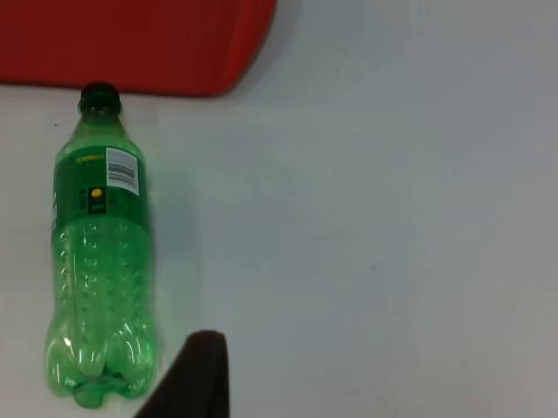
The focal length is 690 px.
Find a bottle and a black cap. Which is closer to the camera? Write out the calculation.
Bottle: pixel (101, 351), depth ~ 38.6 cm
Black cap: pixel (98, 97), depth ~ 51.6 cm
Depths: 38.6 < 51.6
Answer: bottle
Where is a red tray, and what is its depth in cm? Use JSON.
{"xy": [141, 3], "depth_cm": 65.4}
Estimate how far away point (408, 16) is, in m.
0.642
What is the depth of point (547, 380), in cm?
41.2
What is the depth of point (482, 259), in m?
0.468
